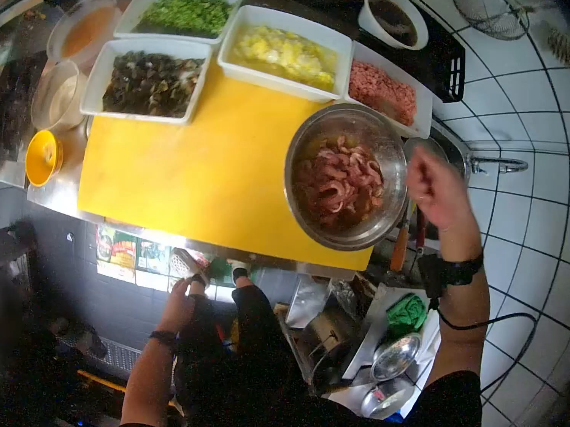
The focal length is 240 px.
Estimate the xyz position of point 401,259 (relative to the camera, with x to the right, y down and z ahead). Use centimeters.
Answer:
(24.9, 9.5, 44.8)

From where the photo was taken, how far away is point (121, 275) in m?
1.000

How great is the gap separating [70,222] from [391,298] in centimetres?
149.9

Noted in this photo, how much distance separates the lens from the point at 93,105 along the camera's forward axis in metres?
0.260

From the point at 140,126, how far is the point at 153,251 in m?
0.896

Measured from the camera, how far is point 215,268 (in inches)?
44.49

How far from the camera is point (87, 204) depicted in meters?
0.323

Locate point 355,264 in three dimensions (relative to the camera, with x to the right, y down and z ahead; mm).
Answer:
(147, 105, 463)

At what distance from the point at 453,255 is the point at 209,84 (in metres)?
0.472

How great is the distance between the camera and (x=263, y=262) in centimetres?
115.0

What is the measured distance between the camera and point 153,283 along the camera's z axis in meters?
1.060

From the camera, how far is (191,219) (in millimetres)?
386

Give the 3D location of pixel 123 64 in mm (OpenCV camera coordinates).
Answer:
(-267, -257, 264)

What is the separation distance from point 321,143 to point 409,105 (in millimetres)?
233

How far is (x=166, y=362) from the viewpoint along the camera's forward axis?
403mm

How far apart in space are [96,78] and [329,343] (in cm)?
91.3

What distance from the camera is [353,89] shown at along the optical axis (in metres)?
0.383
